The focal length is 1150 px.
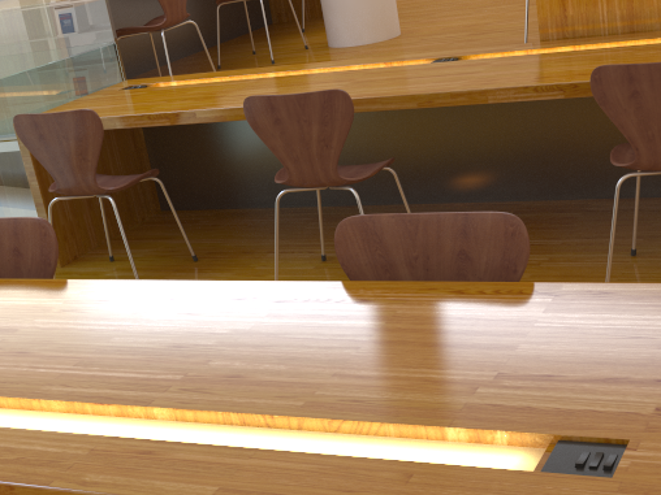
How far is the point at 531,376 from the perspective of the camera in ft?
5.31

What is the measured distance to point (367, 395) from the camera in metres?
1.65

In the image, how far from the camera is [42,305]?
231 centimetres

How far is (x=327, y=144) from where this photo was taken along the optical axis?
3638 mm

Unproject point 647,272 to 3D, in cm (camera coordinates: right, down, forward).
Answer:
(98, 8, 356)

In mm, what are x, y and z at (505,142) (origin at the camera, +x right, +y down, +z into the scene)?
(673, -404, 4439)

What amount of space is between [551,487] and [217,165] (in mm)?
3879

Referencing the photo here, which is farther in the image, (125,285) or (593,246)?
(593,246)

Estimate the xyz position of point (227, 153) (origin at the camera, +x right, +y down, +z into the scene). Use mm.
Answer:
(-448, -405, 5038)

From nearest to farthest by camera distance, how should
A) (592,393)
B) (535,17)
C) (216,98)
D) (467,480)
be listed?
1. (467,480)
2. (592,393)
3. (216,98)
4. (535,17)

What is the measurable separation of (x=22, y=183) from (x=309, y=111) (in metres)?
1.61

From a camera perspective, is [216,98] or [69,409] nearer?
[69,409]

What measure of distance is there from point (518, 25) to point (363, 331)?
4721mm

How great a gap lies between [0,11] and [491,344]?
415cm

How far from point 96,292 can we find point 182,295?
8.4 inches

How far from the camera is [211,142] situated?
16.6 feet

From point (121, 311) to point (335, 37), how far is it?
467 cm

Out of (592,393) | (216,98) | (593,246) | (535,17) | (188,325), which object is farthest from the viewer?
(535,17)

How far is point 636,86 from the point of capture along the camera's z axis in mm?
3158

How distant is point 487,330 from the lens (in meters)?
1.80

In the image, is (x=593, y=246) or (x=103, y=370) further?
(x=593, y=246)

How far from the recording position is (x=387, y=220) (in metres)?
2.18

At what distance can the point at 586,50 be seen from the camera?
13.0 feet
